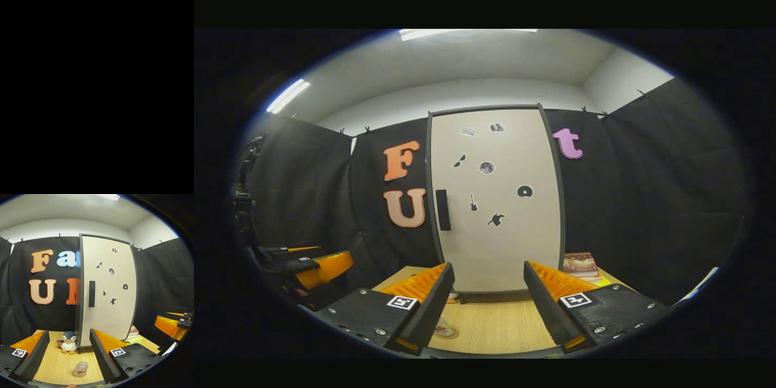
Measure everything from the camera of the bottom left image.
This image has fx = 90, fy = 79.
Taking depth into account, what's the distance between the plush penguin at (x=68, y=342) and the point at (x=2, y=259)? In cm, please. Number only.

121.7

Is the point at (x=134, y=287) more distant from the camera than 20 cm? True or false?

true

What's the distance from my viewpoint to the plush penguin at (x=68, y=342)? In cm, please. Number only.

49.1

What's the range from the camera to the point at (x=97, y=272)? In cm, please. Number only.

45.7

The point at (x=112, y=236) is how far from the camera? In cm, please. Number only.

122.3

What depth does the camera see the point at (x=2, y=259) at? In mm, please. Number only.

465

